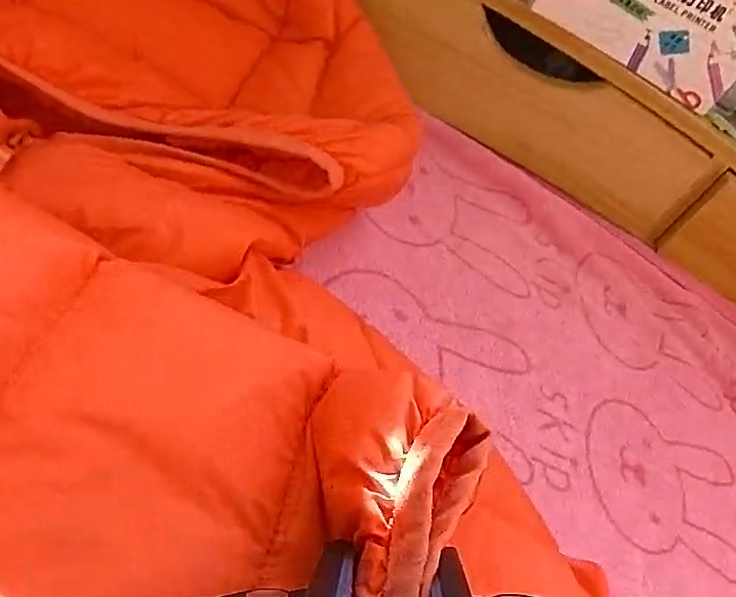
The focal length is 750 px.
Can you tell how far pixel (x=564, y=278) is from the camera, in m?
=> Around 0.385 metres.
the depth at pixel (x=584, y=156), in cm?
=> Around 40.7 centimetres.
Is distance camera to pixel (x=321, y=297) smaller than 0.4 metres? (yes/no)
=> Yes.
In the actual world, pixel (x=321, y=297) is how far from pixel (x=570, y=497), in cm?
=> Around 13.5 centimetres.
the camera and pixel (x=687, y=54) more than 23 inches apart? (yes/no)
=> No.
